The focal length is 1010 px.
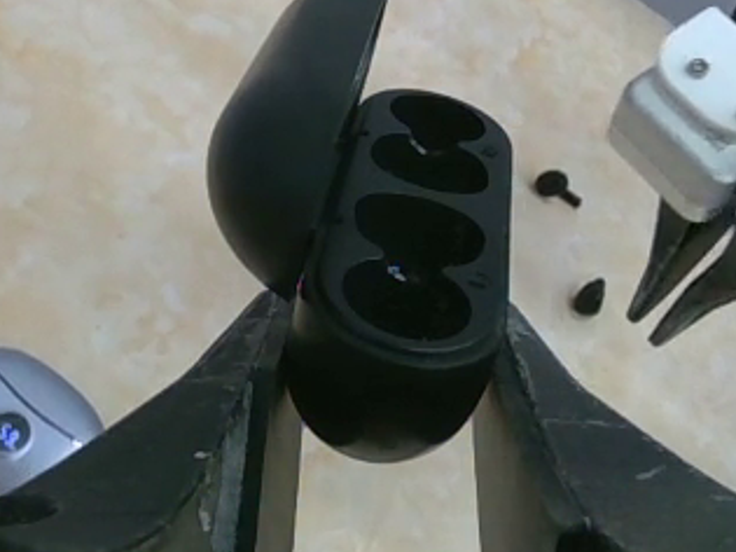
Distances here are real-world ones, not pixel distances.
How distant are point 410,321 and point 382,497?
0.320 m

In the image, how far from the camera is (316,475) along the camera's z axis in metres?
0.418

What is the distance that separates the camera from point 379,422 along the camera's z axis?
11.2 centimetres

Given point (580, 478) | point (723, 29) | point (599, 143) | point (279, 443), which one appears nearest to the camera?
point (580, 478)

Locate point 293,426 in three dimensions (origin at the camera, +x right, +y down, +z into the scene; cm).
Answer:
(-0.9, 1.8, 12.1)

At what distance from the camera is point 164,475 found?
83 millimetres

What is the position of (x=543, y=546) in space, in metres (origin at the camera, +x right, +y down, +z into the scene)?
(0.013, 0.019, 0.074)

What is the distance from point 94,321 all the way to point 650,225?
1.116 ft

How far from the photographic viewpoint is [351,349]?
10.7 cm

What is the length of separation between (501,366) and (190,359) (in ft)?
1.048

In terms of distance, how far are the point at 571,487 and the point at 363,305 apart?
1.55 inches

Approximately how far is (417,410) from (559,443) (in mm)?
23

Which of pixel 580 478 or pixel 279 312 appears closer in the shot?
pixel 580 478

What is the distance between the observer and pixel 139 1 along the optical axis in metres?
0.515

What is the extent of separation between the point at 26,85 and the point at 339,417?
388mm

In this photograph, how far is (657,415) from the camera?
519 millimetres

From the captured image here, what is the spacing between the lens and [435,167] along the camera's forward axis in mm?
137

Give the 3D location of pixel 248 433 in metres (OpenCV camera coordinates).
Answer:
(-0.011, 0.015, 0.096)

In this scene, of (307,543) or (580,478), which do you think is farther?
(307,543)

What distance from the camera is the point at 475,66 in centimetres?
60.8

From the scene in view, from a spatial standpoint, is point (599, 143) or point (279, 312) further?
point (599, 143)

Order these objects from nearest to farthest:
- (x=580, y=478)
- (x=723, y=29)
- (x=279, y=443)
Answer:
1. (x=580, y=478)
2. (x=279, y=443)
3. (x=723, y=29)

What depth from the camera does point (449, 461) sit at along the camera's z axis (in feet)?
1.476
